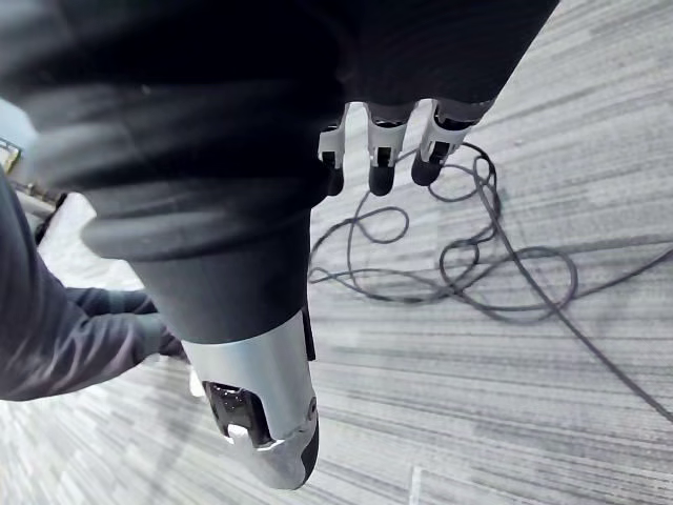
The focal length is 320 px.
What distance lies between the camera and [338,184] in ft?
0.600

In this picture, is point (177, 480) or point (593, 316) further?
point (177, 480)

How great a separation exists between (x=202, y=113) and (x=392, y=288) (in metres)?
0.577

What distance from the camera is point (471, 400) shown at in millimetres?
448

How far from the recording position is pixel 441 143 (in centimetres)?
14.2

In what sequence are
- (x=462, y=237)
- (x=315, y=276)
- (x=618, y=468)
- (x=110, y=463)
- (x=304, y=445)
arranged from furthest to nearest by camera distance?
(x=110, y=463) > (x=315, y=276) > (x=462, y=237) > (x=618, y=468) > (x=304, y=445)

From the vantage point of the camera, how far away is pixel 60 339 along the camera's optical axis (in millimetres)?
627

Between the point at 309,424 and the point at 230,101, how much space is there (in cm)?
7.4

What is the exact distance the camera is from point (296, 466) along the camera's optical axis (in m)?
0.081

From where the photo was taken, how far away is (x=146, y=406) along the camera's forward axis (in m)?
1.025

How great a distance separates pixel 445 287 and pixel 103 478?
1258mm

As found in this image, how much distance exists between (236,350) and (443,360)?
1.619 ft

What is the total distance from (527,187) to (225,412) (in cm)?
58.4

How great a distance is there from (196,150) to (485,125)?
27.23 inches

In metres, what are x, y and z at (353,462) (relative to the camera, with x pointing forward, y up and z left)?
(0.519, -0.326, -0.041)

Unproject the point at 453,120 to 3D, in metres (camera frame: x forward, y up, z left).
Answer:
(0.114, 0.052, -0.045)

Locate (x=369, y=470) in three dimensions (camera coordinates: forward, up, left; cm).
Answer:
(49.7, -32.6, -6.5)

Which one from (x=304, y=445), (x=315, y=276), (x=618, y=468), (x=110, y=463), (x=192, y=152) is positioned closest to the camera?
(x=192, y=152)

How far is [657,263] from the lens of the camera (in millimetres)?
379

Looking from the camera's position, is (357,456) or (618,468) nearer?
(618,468)

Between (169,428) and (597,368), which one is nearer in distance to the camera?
(597,368)

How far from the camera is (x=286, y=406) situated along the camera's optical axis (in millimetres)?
72

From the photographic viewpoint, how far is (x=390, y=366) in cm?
54.5
